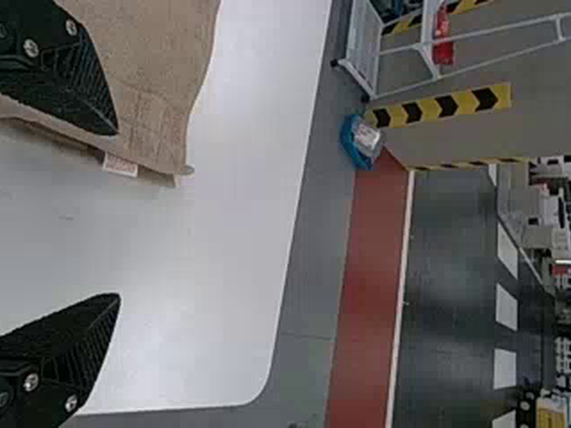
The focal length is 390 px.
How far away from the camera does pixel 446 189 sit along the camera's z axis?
155.34 inches

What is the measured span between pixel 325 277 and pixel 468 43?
4.895 feet

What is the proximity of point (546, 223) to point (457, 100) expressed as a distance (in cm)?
651.3

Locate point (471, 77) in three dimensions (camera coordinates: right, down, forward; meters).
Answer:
(0.992, -0.730, 2.111)

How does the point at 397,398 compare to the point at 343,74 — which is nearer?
the point at 343,74

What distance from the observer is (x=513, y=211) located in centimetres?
613.8

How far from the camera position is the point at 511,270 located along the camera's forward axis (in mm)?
7068

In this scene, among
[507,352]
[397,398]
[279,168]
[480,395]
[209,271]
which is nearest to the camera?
[209,271]

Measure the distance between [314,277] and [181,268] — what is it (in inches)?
66.22

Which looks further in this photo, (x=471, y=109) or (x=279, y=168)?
(x=471, y=109)

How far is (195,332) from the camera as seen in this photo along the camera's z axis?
14.34 inches

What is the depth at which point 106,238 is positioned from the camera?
0.298m

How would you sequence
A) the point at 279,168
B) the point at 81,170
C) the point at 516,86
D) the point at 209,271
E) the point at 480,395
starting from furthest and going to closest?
the point at 480,395 → the point at 516,86 → the point at 279,168 → the point at 209,271 → the point at 81,170

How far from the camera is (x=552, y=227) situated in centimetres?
738.1

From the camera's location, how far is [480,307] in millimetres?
5110

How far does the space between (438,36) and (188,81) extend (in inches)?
80.93

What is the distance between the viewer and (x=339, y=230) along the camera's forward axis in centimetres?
221.3

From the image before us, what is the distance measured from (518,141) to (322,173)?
125.9 centimetres

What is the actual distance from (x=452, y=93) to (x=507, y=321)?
5.779 metres

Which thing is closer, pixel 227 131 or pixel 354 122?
pixel 227 131

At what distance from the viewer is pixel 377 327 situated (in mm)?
2597

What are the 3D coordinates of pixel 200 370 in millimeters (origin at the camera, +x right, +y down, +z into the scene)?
(-82, 150, 368)

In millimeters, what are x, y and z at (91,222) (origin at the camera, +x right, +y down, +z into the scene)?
(-149, 6, 290)
